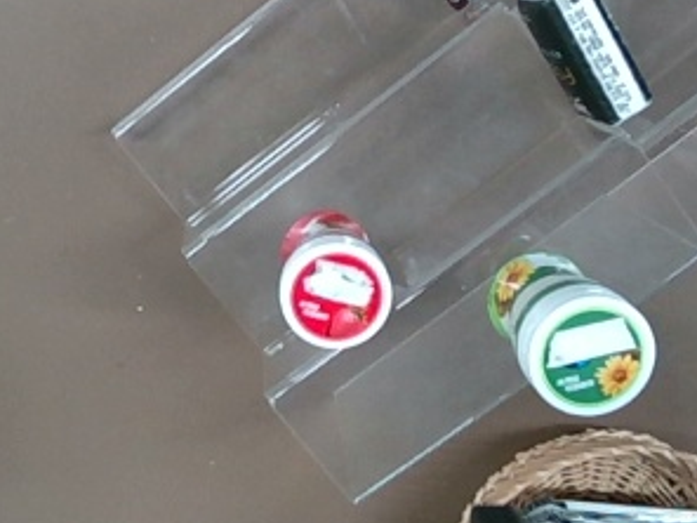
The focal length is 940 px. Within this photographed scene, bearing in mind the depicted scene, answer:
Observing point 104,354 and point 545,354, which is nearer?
point 545,354

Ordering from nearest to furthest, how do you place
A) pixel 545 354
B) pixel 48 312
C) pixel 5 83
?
1. pixel 545 354
2. pixel 5 83
3. pixel 48 312

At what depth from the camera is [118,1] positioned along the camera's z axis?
22.08 inches

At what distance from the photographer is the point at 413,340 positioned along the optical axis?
589 millimetres

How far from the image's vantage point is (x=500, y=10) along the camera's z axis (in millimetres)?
561

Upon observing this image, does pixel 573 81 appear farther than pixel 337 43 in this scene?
No

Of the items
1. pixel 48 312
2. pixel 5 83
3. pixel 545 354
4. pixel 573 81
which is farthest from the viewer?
pixel 48 312

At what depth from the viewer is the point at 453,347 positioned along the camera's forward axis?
0.573 meters

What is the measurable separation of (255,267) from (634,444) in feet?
0.901

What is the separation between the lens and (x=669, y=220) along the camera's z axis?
53.2 centimetres

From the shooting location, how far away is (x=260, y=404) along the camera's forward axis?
638 mm

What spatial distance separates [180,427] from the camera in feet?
2.095

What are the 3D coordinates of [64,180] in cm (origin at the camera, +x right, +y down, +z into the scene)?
(-18.3, -5.2, 58.8)

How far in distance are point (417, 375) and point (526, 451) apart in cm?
12.4

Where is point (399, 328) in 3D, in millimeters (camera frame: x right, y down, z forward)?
(31, 42, 594)

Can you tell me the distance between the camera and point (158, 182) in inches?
23.26

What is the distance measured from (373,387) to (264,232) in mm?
118

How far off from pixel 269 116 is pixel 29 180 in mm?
161

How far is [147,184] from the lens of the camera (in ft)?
1.949

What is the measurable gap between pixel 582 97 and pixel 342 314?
0.561 feet

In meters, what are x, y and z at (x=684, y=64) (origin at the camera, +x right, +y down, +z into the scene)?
(0.207, -0.123, 0.594)

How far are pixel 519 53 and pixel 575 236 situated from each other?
13.3 centimetres

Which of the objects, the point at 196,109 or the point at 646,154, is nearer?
the point at 646,154
